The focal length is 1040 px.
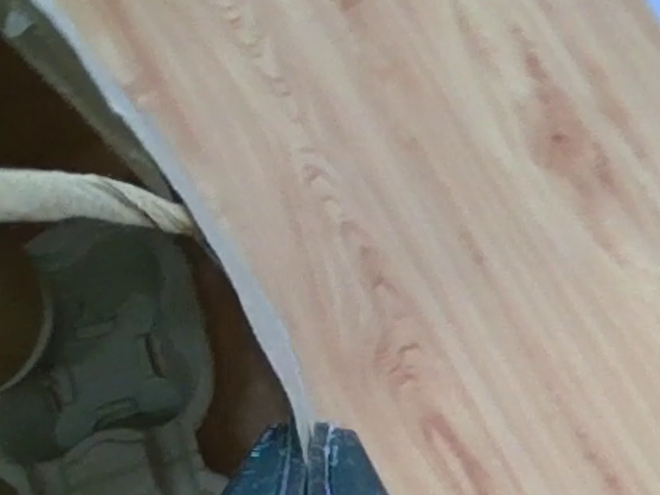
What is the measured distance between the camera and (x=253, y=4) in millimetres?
635

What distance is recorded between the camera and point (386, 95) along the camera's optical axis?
0.639m

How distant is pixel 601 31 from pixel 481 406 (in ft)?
1.051

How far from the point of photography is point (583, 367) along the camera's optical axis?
0.590 m

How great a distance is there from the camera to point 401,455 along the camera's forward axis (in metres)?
0.520

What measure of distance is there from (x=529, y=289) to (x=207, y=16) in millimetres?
246

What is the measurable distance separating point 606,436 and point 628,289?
0.103 meters

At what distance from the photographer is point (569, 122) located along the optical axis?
686 mm

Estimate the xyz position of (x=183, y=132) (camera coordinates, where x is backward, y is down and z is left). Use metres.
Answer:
(-0.570, -0.062, 0.080)

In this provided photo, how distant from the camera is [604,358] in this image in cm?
60.0

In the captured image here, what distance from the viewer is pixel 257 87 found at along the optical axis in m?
0.605

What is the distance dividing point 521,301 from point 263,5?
236 mm

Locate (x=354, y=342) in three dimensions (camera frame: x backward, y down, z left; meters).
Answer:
(-0.544, 0.050, -0.013)

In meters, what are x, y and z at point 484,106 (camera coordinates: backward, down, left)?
(-0.664, -0.088, -0.097)

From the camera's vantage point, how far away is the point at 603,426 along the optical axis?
1.884 ft

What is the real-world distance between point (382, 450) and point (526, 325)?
126 mm

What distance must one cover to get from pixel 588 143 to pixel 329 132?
0.604 feet

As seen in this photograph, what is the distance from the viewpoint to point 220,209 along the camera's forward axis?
0.554m
